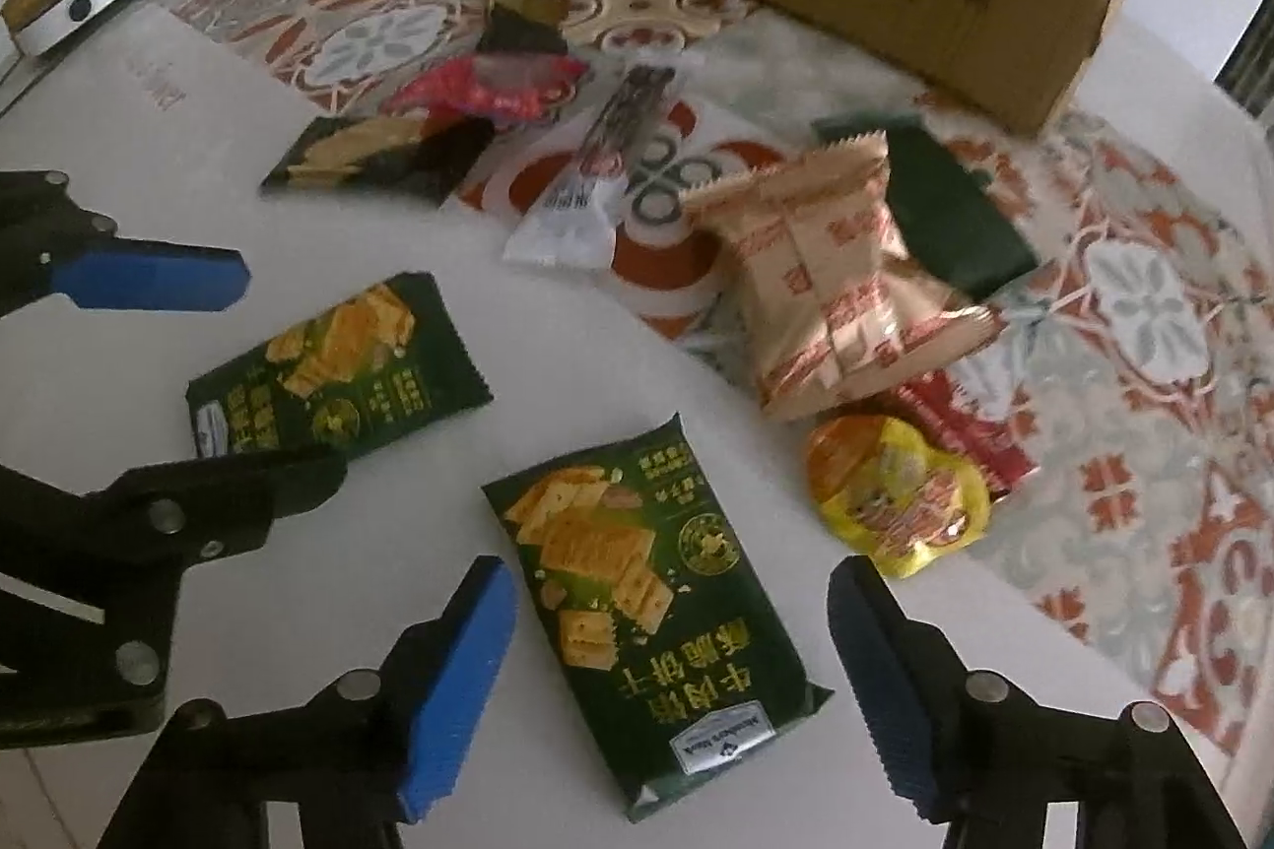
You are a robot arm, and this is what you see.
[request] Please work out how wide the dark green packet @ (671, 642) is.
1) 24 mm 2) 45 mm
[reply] 2
